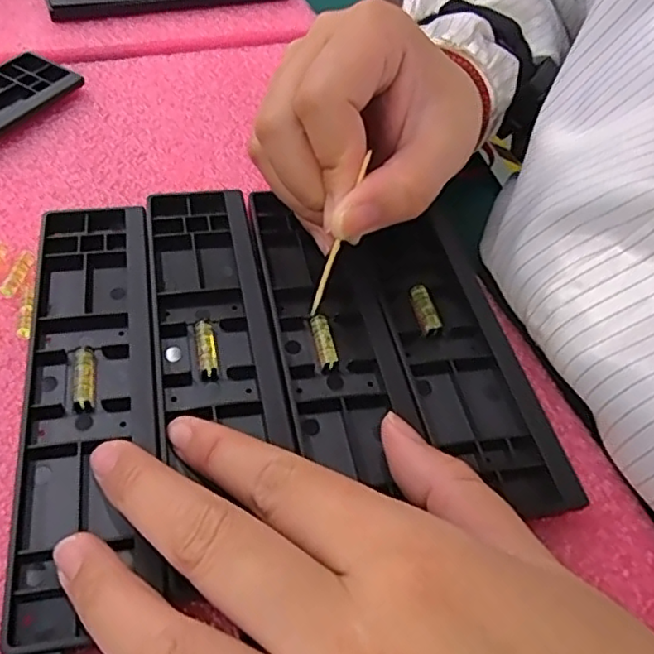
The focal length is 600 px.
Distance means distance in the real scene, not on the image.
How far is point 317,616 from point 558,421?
0.128 m

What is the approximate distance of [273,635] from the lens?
0.427 ft

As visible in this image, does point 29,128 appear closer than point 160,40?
Yes

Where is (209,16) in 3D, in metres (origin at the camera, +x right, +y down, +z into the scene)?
(-0.076, -0.200, 0.364)

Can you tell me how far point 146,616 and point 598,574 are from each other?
134mm

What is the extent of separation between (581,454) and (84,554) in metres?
0.160

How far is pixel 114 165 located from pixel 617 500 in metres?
0.240

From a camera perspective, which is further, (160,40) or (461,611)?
(160,40)

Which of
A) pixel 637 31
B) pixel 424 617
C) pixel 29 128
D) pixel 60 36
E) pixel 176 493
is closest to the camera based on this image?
pixel 424 617

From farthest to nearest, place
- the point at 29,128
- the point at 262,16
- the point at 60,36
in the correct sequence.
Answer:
the point at 262,16, the point at 60,36, the point at 29,128

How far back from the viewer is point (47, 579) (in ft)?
0.552

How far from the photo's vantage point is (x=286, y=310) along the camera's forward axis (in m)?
0.235

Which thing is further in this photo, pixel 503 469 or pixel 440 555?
pixel 503 469

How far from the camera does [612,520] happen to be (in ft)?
0.676

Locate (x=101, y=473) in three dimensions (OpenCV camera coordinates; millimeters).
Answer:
(-67, 43, 174)

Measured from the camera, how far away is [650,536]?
0.205 metres

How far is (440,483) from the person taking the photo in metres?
0.176

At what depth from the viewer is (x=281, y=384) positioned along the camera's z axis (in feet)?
0.688

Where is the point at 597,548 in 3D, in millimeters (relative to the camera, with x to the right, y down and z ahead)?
(80, 65, 200)

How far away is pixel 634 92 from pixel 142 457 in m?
0.214

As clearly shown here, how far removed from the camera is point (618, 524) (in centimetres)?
20.6

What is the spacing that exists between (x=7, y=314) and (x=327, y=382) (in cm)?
12.2

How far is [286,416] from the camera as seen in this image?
0.667ft
